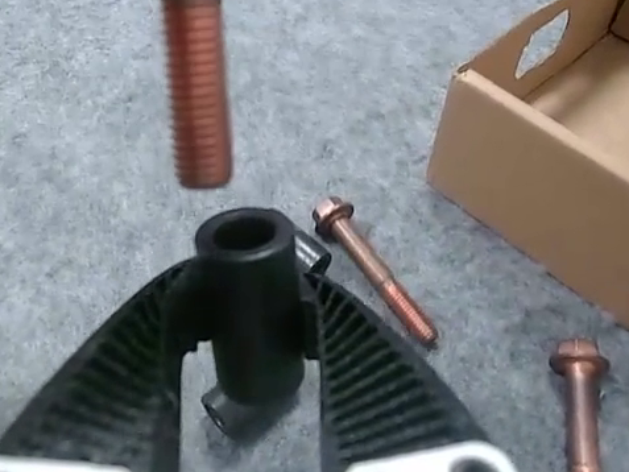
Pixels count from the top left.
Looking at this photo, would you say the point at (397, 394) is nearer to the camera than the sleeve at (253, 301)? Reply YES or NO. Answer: YES
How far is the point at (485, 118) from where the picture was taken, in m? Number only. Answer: 0.234
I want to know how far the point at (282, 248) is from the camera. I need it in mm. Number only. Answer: 116
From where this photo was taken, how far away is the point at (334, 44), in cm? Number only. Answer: 34.7
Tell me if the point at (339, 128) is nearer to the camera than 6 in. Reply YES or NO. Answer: NO
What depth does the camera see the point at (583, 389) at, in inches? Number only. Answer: 8.6
